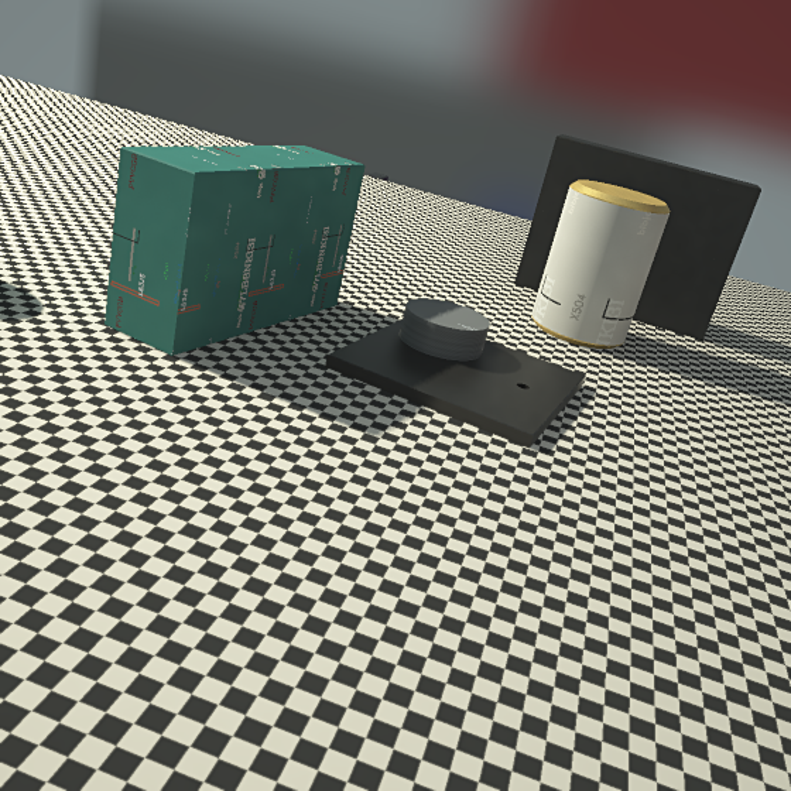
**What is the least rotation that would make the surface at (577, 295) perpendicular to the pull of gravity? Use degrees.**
90°

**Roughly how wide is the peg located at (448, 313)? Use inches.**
2.1 inches

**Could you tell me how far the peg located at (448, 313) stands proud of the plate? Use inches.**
0.8 inches

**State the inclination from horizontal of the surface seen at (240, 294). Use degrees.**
90°

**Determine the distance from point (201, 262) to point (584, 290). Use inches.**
11.5 inches

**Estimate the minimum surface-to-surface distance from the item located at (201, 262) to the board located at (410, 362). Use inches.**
1.9 inches

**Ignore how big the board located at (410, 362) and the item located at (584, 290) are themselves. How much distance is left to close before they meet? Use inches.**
3.1 inches

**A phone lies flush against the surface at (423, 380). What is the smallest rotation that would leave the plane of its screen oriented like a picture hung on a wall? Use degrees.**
90°

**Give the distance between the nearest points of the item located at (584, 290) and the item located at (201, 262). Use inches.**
6.2 inches

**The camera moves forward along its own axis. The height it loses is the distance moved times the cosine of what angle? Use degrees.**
67°

